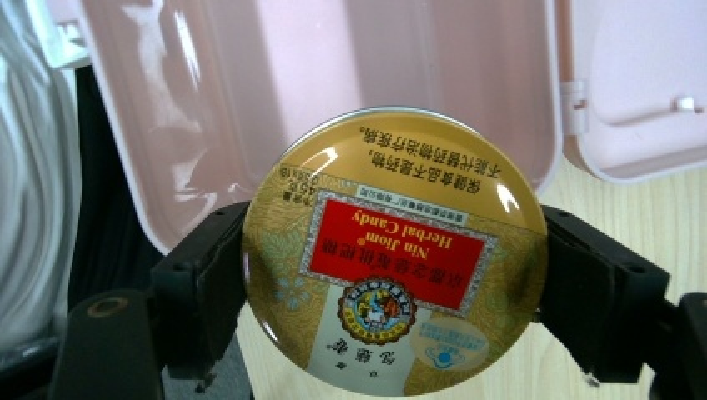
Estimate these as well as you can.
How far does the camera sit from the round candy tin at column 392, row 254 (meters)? The round candy tin at column 392, row 254 is at a depth of 0.070 m.
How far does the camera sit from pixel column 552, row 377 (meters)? Pixel column 552, row 377 is at a depth of 0.306 m.
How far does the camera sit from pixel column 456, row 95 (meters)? Pixel column 456, row 95 is at a depth of 0.249 m.
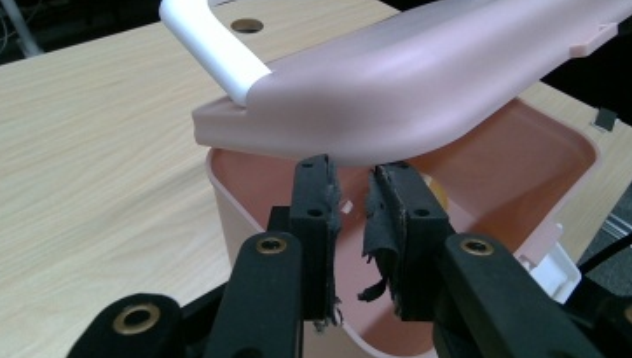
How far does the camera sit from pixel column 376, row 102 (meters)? Pixel column 376, row 102 is at a depth of 0.092 m.
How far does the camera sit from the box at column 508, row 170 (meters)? The box at column 508, row 170 is at a depth of 0.304 m.
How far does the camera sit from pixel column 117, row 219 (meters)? Pixel column 117, row 219 is at a depth of 0.331 m.
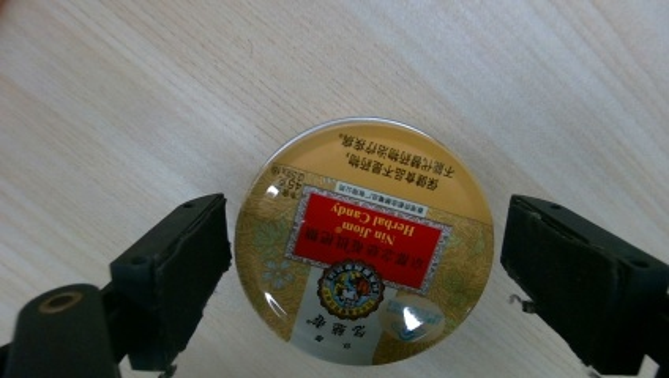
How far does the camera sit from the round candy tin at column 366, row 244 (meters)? The round candy tin at column 366, row 244 is at a depth of 0.091 m.
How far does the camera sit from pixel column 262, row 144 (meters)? Pixel column 262, row 144 is at a depth of 0.110 m.
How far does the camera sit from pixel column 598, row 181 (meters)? Pixel column 598, row 181 is at a depth of 0.113 m.
